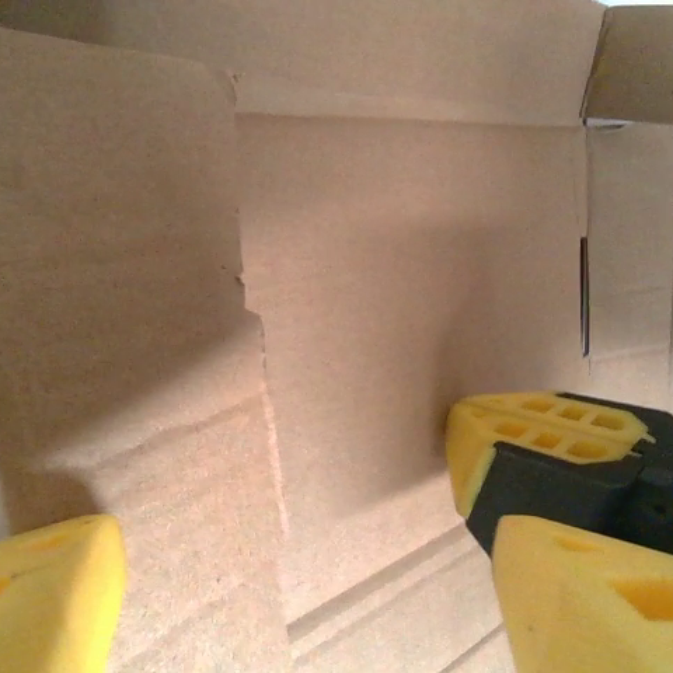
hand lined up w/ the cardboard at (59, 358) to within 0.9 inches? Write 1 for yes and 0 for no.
0
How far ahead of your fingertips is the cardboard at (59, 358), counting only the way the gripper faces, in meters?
0.011 meters ahead.
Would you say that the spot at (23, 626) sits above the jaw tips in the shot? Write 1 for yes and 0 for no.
0.
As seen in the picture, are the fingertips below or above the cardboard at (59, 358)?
The fingertips appear below the cardboard at (59, 358) in the picture.
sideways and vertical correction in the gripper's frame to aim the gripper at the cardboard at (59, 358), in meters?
The gripper should go 0.041 meters to the left and 0.029 meters up.
